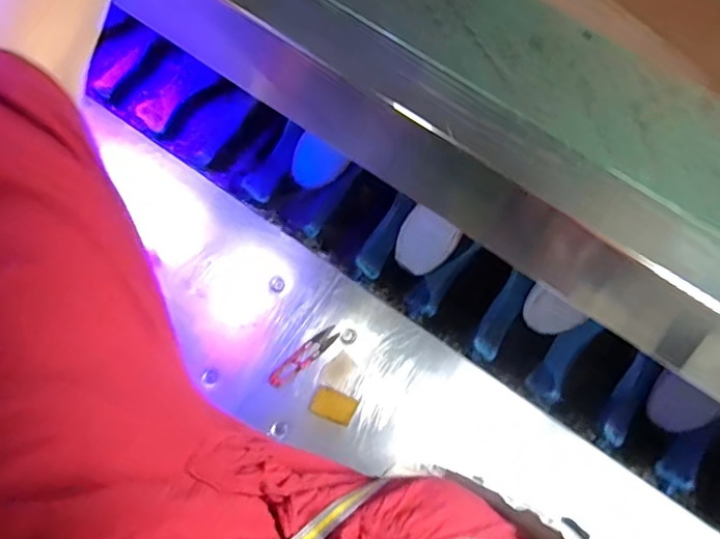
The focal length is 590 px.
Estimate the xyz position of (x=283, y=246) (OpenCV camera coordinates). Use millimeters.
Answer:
(-101, -31, 778)

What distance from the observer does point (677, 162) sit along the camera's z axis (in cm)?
34.5

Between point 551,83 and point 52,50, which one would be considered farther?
point 551,83

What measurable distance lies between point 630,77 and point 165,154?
2.019 ft

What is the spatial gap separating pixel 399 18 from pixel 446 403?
48.6cm

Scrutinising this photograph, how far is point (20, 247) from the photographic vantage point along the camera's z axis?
20.4cm

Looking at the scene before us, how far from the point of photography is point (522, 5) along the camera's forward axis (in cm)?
37.3

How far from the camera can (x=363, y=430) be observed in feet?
2.31

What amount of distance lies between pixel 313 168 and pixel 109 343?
64.2cm

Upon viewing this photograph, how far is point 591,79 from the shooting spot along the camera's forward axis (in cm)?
36.0

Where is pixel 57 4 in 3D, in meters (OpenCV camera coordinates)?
(-0.137, -0.120, 0.267)

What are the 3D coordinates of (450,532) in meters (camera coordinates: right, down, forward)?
(0.045, 0.131, 0.294)

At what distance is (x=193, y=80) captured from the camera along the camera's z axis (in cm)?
88.3

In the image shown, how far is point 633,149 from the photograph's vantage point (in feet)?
1.14

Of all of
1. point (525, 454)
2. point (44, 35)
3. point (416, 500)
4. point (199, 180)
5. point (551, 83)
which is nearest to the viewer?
point (44, 35)

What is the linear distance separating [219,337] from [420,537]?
505mm

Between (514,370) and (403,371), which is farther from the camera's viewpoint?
(514,370)

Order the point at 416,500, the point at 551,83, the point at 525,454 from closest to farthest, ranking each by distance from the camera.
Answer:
the point at 416,500 < the point at 551,83 < the point at 525,454

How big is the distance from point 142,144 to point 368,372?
1.411 feet

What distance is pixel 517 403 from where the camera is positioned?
736 millimetres

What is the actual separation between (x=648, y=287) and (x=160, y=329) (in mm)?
542

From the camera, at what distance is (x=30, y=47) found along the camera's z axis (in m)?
0.25

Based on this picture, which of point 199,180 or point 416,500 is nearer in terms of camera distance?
point 416,500
